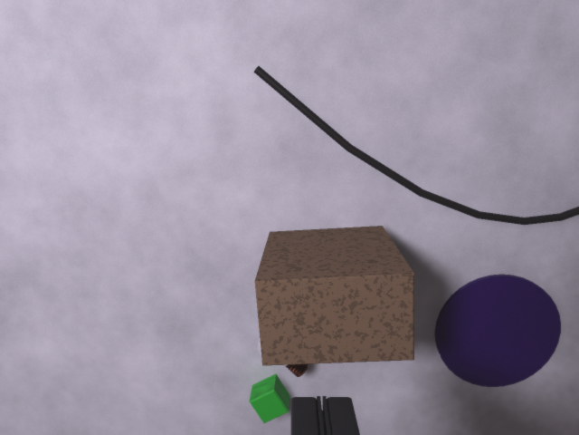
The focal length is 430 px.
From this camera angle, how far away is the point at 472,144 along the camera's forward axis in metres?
0.303

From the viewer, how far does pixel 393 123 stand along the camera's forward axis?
0.990ft

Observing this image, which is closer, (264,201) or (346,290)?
(346,290)

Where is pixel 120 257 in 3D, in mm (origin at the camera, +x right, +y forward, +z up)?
(-130, 333, -31)

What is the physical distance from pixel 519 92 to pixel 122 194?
0.290m

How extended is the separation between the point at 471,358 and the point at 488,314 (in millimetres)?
39

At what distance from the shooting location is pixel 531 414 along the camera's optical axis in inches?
13.88

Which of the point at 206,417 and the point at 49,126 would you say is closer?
the point at 49,126

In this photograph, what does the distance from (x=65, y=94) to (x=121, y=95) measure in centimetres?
4.0

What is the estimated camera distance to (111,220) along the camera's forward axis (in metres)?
0.326

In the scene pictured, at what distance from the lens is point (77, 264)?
33.6 centimetres

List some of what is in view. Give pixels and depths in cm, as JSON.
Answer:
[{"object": "block", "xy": [270, 398], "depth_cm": 33.2}, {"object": "coaster", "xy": [498, 330], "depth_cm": 33.2}, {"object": "box", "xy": [334, 297], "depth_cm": 22.9}]

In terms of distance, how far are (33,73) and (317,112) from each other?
20.1 cm

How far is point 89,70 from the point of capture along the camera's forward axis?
30.1 centimetres

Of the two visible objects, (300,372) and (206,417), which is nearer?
(300,372)

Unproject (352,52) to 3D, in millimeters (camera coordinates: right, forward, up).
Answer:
(42, 292, 111)

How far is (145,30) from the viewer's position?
0.962 ft

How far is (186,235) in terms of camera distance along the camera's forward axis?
0.327m
